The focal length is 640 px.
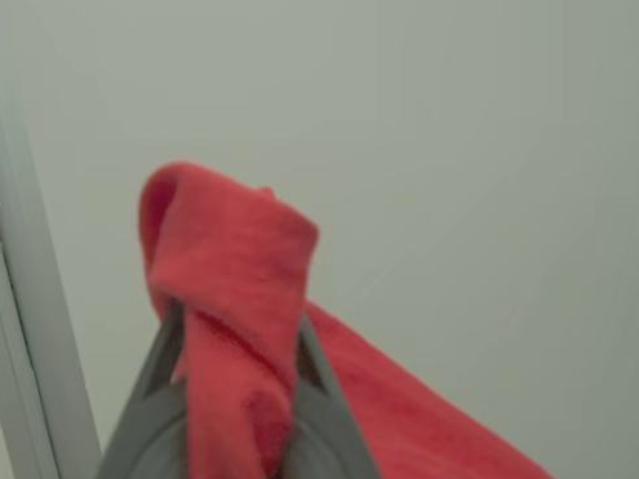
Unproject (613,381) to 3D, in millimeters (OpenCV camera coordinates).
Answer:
(395, 194, 888)

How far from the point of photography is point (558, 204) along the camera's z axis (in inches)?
32.52

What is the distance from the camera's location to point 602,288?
87.7 centimetres

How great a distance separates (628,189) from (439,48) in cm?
38.1

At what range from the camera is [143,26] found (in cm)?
51.8

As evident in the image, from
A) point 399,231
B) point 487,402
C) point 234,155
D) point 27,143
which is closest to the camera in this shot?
point 27,143

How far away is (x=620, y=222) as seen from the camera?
902 millimetres

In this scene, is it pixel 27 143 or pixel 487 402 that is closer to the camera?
pixel 27 143

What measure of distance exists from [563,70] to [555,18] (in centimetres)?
6.5

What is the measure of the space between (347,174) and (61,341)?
31.8 centimetres

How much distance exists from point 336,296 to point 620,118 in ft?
1.740

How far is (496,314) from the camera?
759mm

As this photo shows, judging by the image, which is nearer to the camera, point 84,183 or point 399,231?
point 84,183

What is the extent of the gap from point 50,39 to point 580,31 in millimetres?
675

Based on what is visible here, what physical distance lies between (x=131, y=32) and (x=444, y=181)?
1.219ft

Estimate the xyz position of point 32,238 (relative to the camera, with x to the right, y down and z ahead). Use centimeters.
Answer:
(-22.1, 0.0, 46.6)

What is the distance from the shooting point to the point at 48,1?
1.542ft

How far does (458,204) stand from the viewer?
72.8 cm

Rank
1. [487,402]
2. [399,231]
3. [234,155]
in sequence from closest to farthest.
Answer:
[234,155]
[399,231]
[487,402]

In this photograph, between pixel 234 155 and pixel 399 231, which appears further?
pixel 399 231

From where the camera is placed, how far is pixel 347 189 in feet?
2.098

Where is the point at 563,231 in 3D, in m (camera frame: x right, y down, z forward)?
(0.305, -0.008, 0.831)

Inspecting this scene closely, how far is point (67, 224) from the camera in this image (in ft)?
1.578
